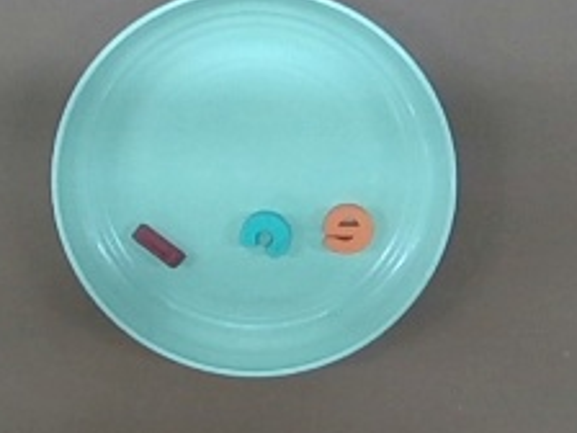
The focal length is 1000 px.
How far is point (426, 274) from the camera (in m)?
0.496
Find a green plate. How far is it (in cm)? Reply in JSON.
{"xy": [245, 99], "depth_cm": 49.8}
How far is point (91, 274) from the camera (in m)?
0.499
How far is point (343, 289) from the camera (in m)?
0.515
